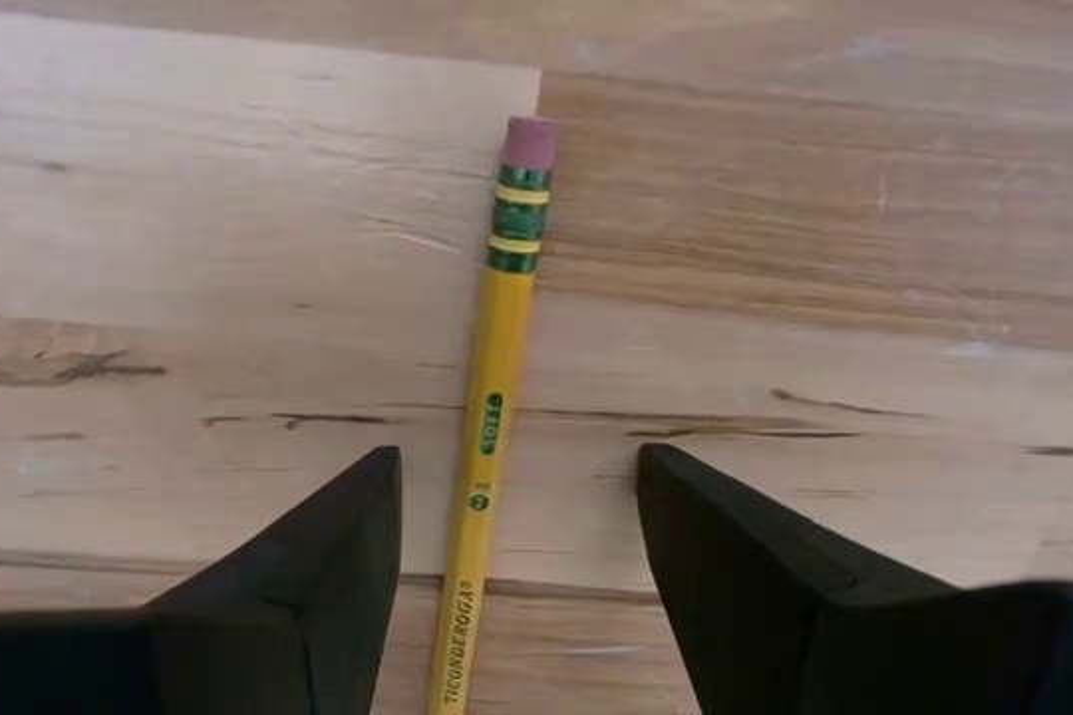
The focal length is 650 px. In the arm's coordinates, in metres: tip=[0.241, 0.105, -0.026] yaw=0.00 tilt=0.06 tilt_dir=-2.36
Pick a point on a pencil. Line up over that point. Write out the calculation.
Pencil: at (493, 398)
Where the gripper would land: (522, 466)
Gap right in the image ≈ -0.005 m
Gap up in the image ≈ 0.020 m
Image right, in the arm's axes = (cos(yaw), sin(yaw)) = (cos(0.00), sin(0.00)) = (1.000, 0.000)
Image up, in the arm's axes = (-sin(yaw), cos(yaw)) = (0.000, 1.000)
Move = gap right × image right + gap up × image up = -0.005 × (1.000, 0.000) + 0.020 × (0.000, 1.000) = (-0.005, 0.020) m
Target = tip + move = (0.241, 0.105) + (-0.005, 0.020) = (0.236, 0.125) m
Length of the move = √((-0.005)² + 0.020²) = 0.021 m
Lined up before moving (within 0.02 m)? 0.021 ≥ 0.02, so no
